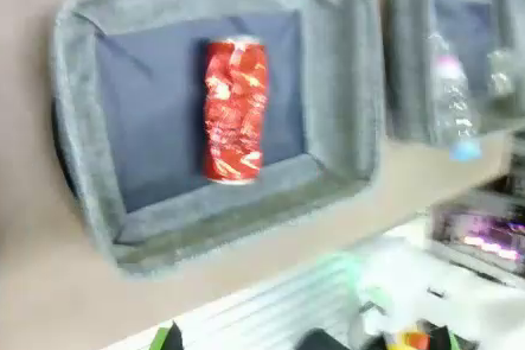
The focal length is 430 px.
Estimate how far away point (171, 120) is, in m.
0.366
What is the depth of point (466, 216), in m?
2.390
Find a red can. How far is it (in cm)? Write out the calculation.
Position in the image: (236, 109)
Endpoints: (232, 183), (238, 37)
Span in pixels = √((238 - 232)² + (183 - 37)²) = 146 px
Actual span ≈ 12.6 cm
Distance = focal length × actual span / span in pixels = 430 × 12.6 / 146 = 37.1 cm
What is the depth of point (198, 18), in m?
0.343
